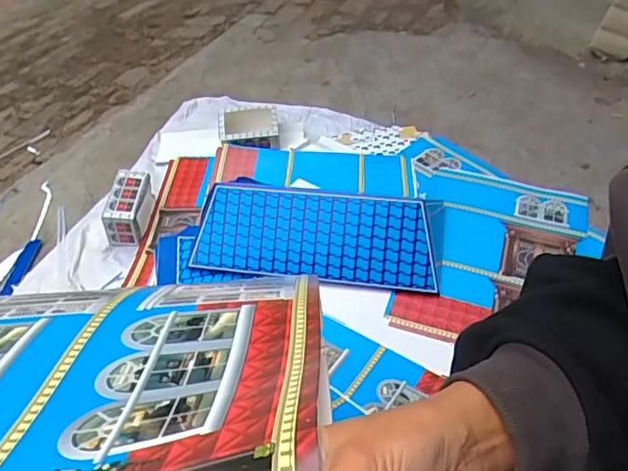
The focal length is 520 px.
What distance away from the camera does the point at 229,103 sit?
1522mm

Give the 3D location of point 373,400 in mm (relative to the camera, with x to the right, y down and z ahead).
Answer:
(100, 277, 871)

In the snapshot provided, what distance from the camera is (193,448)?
283 mm

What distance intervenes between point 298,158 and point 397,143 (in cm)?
29.8

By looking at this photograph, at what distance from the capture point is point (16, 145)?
162.8 centimetres

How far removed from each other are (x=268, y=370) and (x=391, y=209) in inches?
28.85

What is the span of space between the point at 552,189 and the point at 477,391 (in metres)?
1.16

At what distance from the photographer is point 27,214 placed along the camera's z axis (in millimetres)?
1303

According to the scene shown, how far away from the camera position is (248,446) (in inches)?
10.50

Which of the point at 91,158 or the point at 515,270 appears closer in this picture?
the point at 515,270

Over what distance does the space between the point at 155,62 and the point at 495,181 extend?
1.32 metres

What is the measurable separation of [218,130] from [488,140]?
0.76 m

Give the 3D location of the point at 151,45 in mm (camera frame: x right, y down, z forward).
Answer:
(-646, -755, 2065)

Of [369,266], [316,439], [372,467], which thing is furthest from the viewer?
[369,266]

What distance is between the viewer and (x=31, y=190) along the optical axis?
1.38 metres

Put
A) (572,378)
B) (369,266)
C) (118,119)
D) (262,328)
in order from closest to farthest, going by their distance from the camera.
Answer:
(572,378)
(262,328)
(369,266)
(118,119)

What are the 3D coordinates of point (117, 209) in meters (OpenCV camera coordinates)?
(-0.431, -0.058, 1.140)

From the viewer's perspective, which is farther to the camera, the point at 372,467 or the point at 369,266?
the point at 369,266

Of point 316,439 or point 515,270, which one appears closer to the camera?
point 316,439

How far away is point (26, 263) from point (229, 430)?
1.08 m

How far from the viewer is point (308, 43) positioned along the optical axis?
6.760 feet

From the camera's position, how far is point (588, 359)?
30.5 cm

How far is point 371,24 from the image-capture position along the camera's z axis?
2.52m
